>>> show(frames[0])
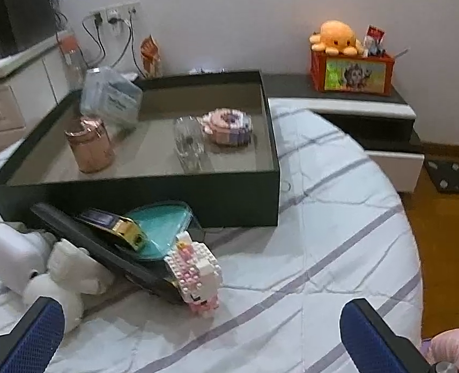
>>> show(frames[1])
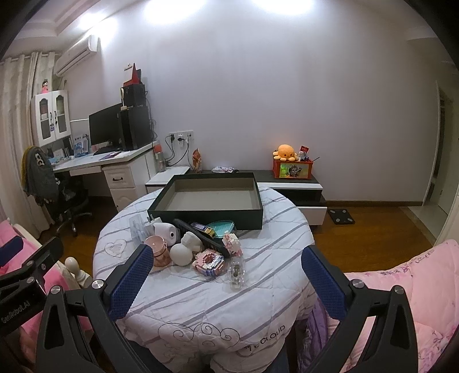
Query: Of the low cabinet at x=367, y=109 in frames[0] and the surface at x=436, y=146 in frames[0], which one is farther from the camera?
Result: surface at x=436, y=146 in frames[0]
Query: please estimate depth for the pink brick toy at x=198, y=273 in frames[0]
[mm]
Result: 185
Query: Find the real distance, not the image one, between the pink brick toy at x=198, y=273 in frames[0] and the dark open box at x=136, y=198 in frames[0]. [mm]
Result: 102
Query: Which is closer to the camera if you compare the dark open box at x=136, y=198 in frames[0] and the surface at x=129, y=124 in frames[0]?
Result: dark open box at x=136, y=198 in frames[0]
